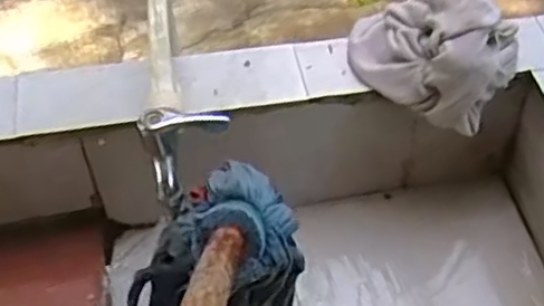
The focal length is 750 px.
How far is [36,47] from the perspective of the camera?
214.8 cm

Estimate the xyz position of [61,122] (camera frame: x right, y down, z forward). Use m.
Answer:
(-0.209, -0.029, 0.778)

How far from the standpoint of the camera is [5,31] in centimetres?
218.7

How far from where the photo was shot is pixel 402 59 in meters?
0.790

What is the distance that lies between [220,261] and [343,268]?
38.7cm

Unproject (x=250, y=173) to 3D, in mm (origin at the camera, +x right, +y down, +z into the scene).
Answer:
(-16, 17, 605)

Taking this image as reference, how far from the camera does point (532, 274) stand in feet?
2.789

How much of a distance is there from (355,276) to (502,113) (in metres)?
0.265

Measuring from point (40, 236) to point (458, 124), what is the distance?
485 millimetres

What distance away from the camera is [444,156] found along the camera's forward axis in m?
0.928

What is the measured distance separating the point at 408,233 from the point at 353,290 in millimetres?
111

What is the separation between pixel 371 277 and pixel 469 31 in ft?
0.999

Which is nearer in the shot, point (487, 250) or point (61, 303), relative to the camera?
point (61, 303)

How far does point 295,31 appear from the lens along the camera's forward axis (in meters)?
2.223

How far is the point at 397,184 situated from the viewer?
908 millimetres

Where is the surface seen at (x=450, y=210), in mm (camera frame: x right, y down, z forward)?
(228, 73, 928)

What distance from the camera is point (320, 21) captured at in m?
2.234

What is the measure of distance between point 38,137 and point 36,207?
11.2 cm

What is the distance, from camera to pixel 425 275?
0.864 meters
